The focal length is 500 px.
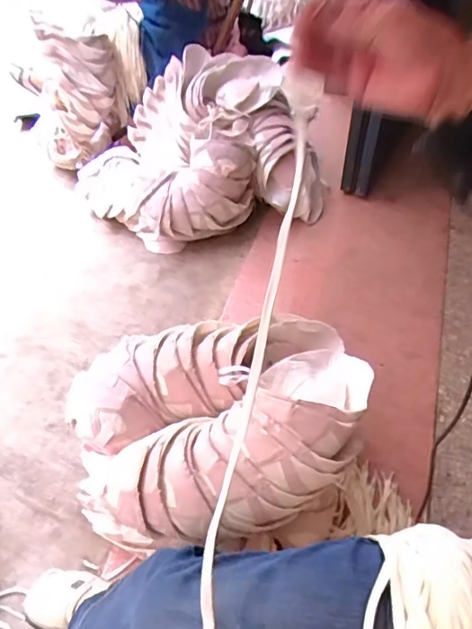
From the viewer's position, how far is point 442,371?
1.108 meters

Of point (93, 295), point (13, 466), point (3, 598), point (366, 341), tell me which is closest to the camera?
point (3, 598)

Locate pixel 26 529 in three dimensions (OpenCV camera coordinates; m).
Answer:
(-0.377, 0.387, 0.908)

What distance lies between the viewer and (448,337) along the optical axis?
1165 millimetres

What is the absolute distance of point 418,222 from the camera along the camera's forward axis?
1.409 meters

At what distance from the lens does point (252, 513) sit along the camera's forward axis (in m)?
0.674

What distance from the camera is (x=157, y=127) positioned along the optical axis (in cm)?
139.4

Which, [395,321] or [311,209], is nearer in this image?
[395,321]

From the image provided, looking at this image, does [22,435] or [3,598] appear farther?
[22,435]

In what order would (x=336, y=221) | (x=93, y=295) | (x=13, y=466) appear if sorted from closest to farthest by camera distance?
(x=13, y=466) < (x=93, y=295) < (x=336, y=221)

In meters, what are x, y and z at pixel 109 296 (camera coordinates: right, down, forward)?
(-0.336, -0.046, 1.337)

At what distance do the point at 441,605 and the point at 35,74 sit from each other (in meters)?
2.221

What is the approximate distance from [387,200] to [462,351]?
1.909 ft

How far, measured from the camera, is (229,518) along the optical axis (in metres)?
0.678

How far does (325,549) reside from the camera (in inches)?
17.09

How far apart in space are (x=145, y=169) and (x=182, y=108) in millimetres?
216

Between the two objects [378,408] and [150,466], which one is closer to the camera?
[150,466]

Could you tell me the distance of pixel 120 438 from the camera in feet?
2.423

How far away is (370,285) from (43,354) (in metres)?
0.835

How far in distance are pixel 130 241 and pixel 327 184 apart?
65.0cm

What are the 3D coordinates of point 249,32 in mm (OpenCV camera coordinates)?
(45, -937, 1677)

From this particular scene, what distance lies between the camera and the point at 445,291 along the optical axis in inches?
50.01

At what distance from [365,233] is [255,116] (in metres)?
0.447
